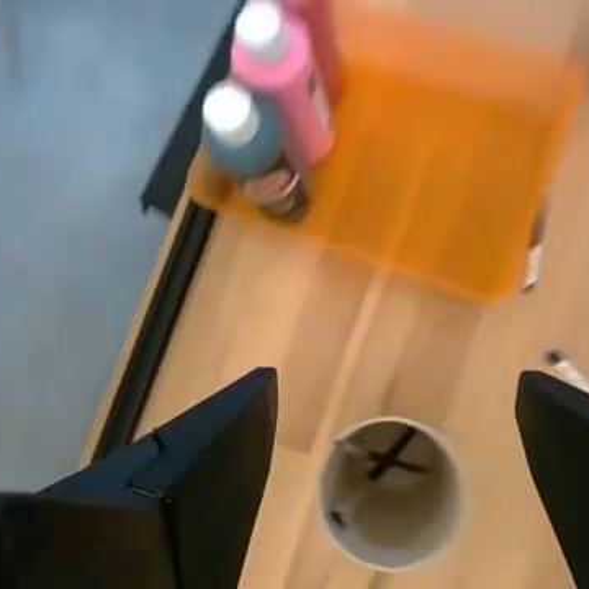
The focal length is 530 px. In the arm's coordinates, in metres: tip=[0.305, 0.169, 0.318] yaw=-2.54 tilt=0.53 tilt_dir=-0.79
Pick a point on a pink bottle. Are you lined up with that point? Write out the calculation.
Pink bottle: pixel (274, 67)
Where the gripper would land: (403, 394)
Error right in the picture ≈ -0.073 m
Error up in the picture ≈ 0.193 m
Picture right, in the arm's axes = (cos(yaw), sin(yaw)) = (cos(-2.54), sin(-2.54)) = (-0.824, -0.566)
Picture up, in the arm's axes = (-sin(yaw), cos(yaw)) = (0.566, -0.824)
Move = error right × picture right + error up × picture up = -0.073 × (-0.824, -0.566) + 0.193 × (0.566, -0.824) = (0.169, -0.118) m
New position = tip + move = (0.305, 0.169) + (0.169, -0.118) = (0.474, 0.051) m
Distance to move = √(0.169² + (-0.118)²) = 0.206 m
Lined up (within 0.02 m)? 0.206 ≥ 0.02, so no
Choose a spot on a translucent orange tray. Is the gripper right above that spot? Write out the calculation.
Translucent orange tray: pixel (457, 107)
Where the gripper would land: (403, 394)
Error right in the picture ≈ 0.050 m
Error up in the picture ≈ 0.240 m
Picture right, in the arm's axes = (cos(yaw), sin(yaw)) = (cos(-2.54), sin(-2.54)) = (-0.824, -0.566)
Picture up, in the arm's axes = (-sin(yaw), cos(yaw)) = (0.566, -0.824)
Move = error right × picture right + error up × picture up = 0.050 × (-0.824, -0.566) + 0.240 × (0.566, -0.824) = (0.095, -0.226) m
New position = tip + move = (0.305, 0.169) + (0.095, -0.226) = (0.400, -0.057) m
Distance to move = √(0.095² + (-0.226)²) = 0.245 m
Lined up (within 0.02 m)? 0.245 ≥ 0.02, so no
